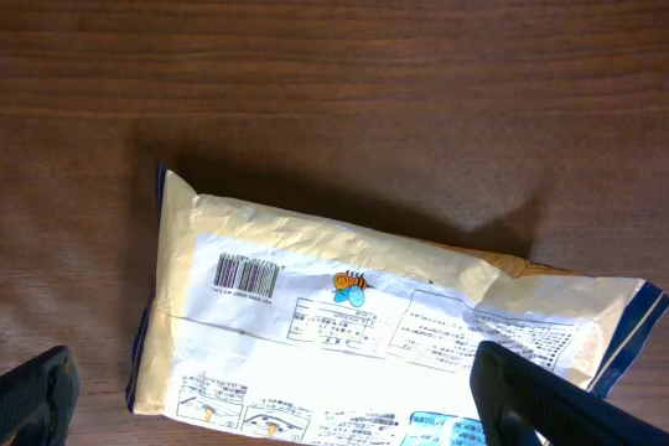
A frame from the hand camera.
Prompt: I need the length of the barcode at x=247, y=274.
Response: ~0.024 m

Prompt: How far from the camera would you say the barcode at x=247, y=274 is?
Response: ~0.165 m

